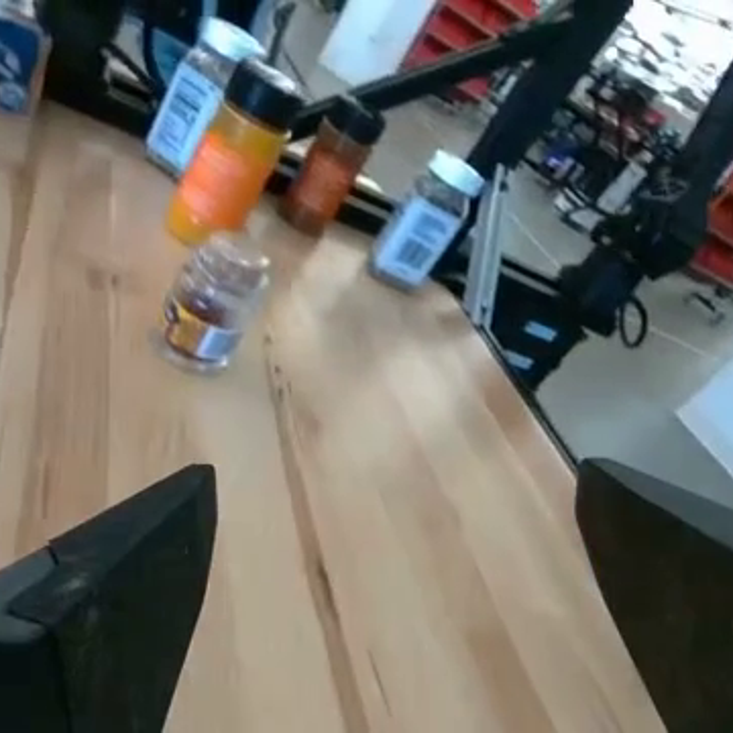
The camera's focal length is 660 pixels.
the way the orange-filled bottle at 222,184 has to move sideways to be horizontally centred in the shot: right.
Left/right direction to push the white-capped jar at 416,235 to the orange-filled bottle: left.
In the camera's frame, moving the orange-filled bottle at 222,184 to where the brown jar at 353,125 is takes 82mm to the right, 73mm up and 100mm forward.
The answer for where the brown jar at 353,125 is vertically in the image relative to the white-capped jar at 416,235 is up.
